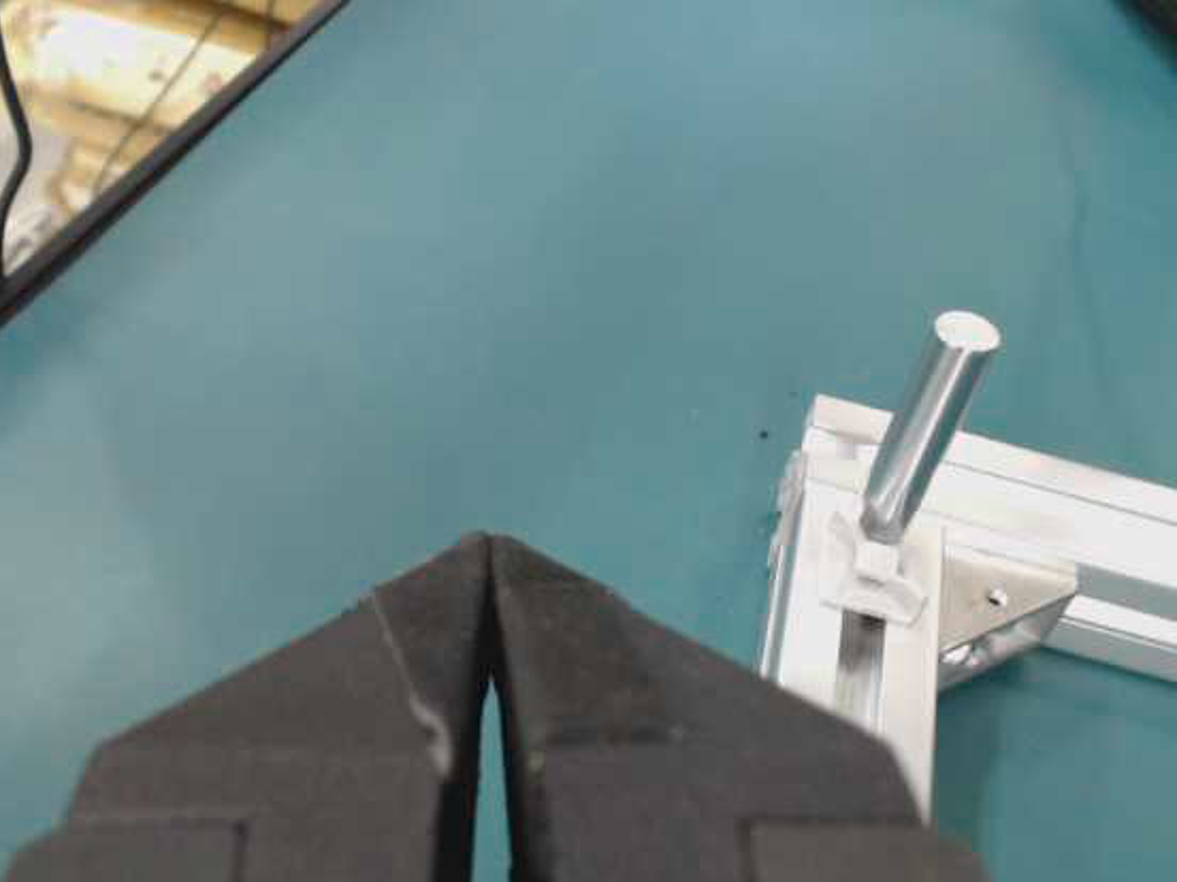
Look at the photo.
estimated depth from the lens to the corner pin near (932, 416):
24 centimeters
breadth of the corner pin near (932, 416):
1 centimeter
